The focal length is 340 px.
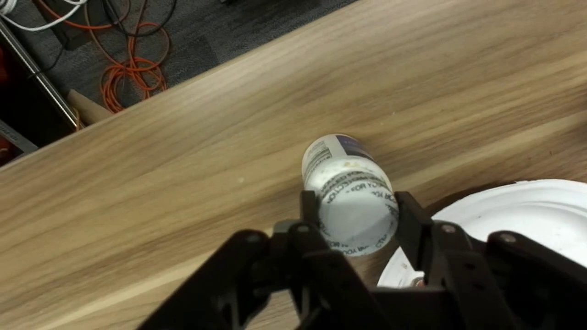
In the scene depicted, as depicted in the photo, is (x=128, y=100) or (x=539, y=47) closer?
(x=539, y=47)

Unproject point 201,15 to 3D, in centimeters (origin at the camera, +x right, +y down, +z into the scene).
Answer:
(-32.5, -52.5, 116.8)

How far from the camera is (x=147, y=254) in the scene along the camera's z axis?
25.8cm

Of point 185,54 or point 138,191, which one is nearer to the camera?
point 138,191

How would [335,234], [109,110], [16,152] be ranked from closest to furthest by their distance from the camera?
[335,234] < [16,152] < [109,110]

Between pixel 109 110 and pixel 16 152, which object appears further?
pixel 109 110

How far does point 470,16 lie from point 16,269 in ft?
1.213

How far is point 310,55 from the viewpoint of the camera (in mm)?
213

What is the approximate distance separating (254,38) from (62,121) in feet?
2.374

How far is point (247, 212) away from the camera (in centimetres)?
24.8

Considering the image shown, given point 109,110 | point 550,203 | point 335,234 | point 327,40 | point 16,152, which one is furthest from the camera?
point 109,110

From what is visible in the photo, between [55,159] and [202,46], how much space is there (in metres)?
1.063

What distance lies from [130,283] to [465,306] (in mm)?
260

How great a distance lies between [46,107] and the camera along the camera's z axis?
1.147 meters

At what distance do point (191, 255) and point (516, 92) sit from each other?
0.256 meters

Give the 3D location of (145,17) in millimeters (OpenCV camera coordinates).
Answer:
(-518, -520, 1166)

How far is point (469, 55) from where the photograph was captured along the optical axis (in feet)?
0.702

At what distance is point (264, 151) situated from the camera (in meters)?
0.233

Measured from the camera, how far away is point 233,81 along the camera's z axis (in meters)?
0.217

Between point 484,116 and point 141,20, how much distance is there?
4.082ft

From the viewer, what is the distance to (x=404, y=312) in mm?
87

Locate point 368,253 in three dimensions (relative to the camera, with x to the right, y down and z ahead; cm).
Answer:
(3.6, 4.2, 16.4)

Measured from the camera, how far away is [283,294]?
271 millimetres
